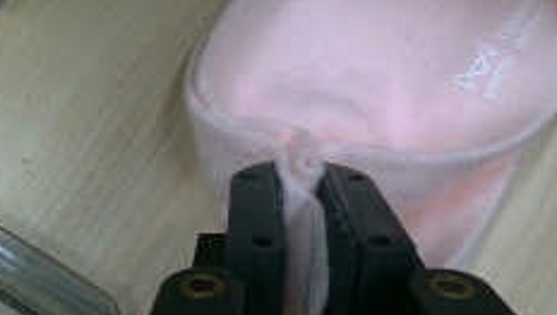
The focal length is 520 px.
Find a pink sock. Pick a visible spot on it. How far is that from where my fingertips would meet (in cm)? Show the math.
Where the fingertips would meet: at (307, 218), depth ≈ 11.2 cm
Pink sock: at (394, 51), depth ≈ 11.4 cm
Ahead = object depth - fingertip depth = 11.4 - 11.2 = 0.2 cm
Right of the fingertips ≈ 1.9 cm
Down from the fingertips ≈ -3.7 cm
Straight-line distance = sqrt(ahead^2 + right^2 + down^2) = sqrt(0.2^2 + 1.9^2 + (-3.7)^2) = 4.2 cm
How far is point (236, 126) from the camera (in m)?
0.100
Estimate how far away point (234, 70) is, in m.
0.108
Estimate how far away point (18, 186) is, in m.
0.116
